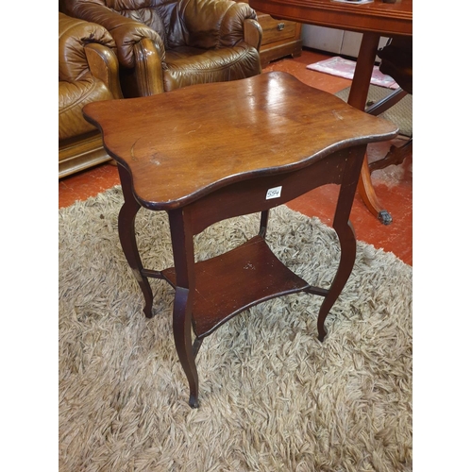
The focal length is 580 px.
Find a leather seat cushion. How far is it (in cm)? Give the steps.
Position in the image: (208, 65)
Endpoints: (163, 71), (258, 60)
Apparent size = sqrt((258 - 163)^2 + (71 - 60)^2) = 96 px
Real size ≈ 45.0 cm
Depth = focal length * real size / apparent size = 580 * 45.0 / 96 = 271.9 cm
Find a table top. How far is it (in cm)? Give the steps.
Position in the image: (227, 134)
Endpoints: (106, 148), (389, 123)
Apparent size = sqrt((389 - 106)^2 + (148 - 123)^2) = 284 px
Real size ≈ 69.5 cm
Depth = focal length * real size / apparent size = 580 * 69.5 / 284 = 141.9 cm
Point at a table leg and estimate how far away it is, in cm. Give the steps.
Position in the image: (184, 299)
Endpoints: (178, 210), (192, 407)
Apparent size = sqrt((192 - 178)^2 + (407 - 210)^2) = 197 px
Real size ≈ 47.2 cm
Depth = focal length * real size / apparent size = 580 * 47.2 / 197 = 139.0 cm
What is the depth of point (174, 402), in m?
1.602
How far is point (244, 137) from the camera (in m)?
1.397
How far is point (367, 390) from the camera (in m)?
1.632
